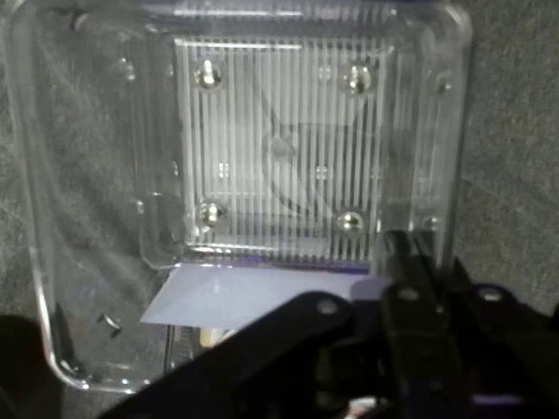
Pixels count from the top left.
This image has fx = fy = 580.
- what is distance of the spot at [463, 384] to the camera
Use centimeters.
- 9.0 cm
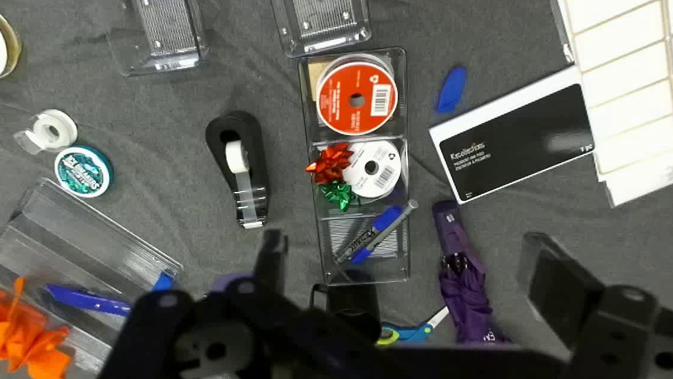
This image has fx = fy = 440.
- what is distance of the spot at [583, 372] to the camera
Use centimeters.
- 7.9 cm
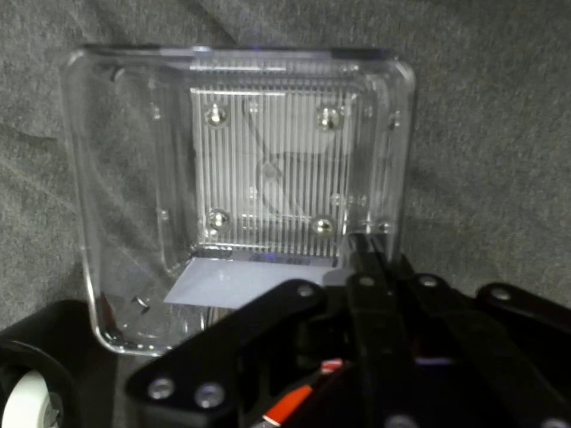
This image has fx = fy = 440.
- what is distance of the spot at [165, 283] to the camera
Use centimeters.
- 23.5 cm
